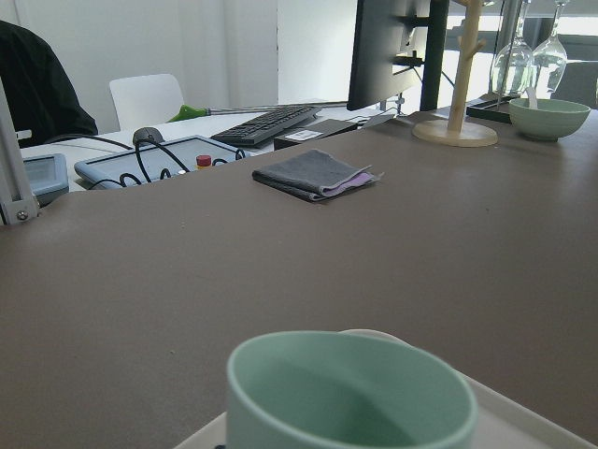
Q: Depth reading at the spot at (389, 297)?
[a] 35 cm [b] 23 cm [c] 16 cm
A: a
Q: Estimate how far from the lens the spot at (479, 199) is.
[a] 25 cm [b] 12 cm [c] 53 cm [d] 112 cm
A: c
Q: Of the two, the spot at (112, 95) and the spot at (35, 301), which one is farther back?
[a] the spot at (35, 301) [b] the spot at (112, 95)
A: b
